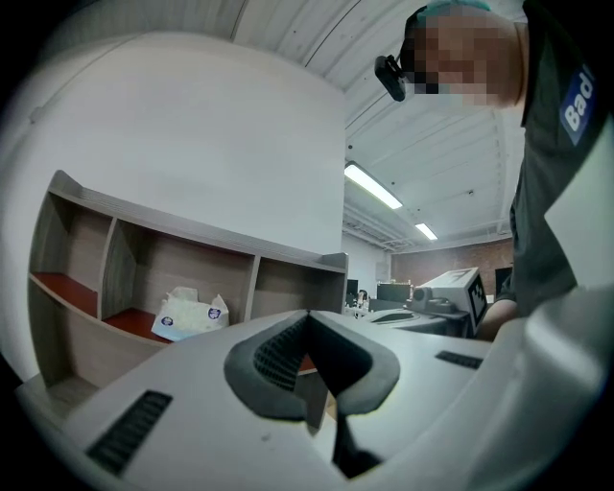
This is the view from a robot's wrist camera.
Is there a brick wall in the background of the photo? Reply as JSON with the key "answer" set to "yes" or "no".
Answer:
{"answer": "yes"}
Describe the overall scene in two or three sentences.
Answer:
A gripper with dark, ridged pads is in the foreground of an indoor room, facing a wooden shelf unit that holds a soft pack of what looks like tissues. A person in a dark top with a device strapped to their head stands on the right, their face blurred out. Behind them are monitors, a box and a brick wall under a white ceiling.
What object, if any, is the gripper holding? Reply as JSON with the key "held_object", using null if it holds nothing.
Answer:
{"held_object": null}
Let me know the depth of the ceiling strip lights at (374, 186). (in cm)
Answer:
About 166 cm.
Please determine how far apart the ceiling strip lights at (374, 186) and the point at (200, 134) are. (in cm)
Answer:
About 182 cm.
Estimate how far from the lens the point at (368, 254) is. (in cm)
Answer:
About 469 cm.
